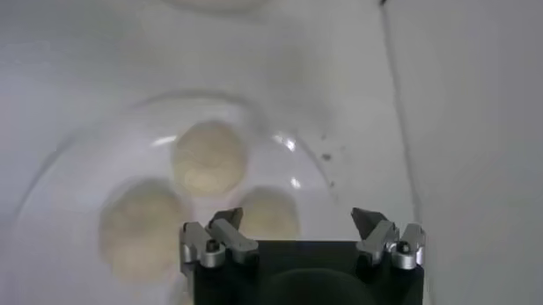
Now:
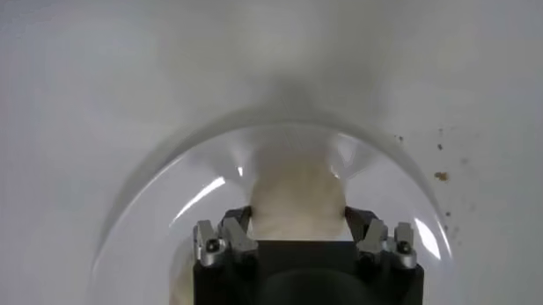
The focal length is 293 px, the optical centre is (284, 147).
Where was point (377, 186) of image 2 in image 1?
[279, 155]
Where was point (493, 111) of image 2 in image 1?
[363, 117]
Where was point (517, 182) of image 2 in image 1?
[381, 168]
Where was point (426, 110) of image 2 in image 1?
[318, 110]
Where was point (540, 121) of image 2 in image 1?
[394, 128]
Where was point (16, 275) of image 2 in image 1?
out of view
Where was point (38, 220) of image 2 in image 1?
out of view
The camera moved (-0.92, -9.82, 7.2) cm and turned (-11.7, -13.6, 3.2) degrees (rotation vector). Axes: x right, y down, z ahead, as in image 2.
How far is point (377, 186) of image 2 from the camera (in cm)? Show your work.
Match in image 1: (279, 155)
Lens distortion: small
With the camera's turn undone = (279, 155) rotated by (11.7, 13.6, -3.2) degrees = (349, 92)
Disparity in y = 92 - 186 = -94 px
Pixels from centre = 92 - 147 = -55 px
Depth = (focal length * move down - pixels from centre * move ahead) / disparity = (293 * (-9.82) - (-55) * 7.2) / (-94) = (-2877.26 - (-396)) / (-94) = -2481.26 / (-94) = 26.4 cm
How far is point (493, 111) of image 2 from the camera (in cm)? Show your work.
Match in image 1: (363, 117)
Lens distortion: small
With the camera's turn undone = (363, 117) rotated by (11.7, 13.6, -3.2) degrees = (447, 40)
Disparity in y = 40 - 111 = -71 px
Pixels from centre = 40 - 147 = -107 px
Depth = (focal length * move down - pixels from centre * move ahead) / disparity = (293 * (-9.82) - (-107) * 7.2) / (-71) = (-2877.26 - (-770.4)) / (-71) = -2106.86 / (-71) = 29.7 cm
